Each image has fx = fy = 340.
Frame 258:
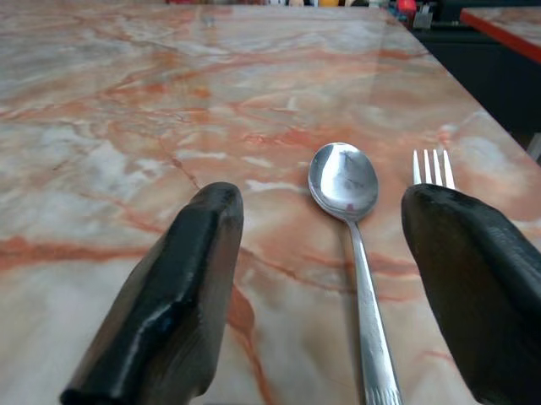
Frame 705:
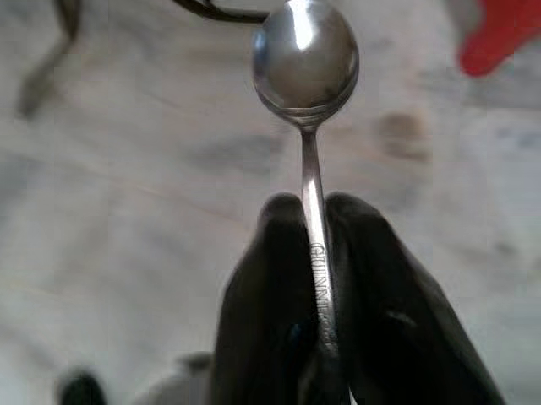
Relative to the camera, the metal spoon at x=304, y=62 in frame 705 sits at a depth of 11 centimeters.
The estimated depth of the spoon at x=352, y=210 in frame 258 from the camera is 18 centimeters.
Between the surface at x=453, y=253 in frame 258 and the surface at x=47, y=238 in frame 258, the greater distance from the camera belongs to the surface at x=47, y=238 in frame 258.
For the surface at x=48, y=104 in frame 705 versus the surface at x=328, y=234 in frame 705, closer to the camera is the surface at x=328, y=234 in frame 705.
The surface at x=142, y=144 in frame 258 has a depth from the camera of 25 centimeters.
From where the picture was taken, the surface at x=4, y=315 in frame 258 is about 13 centimeters away.
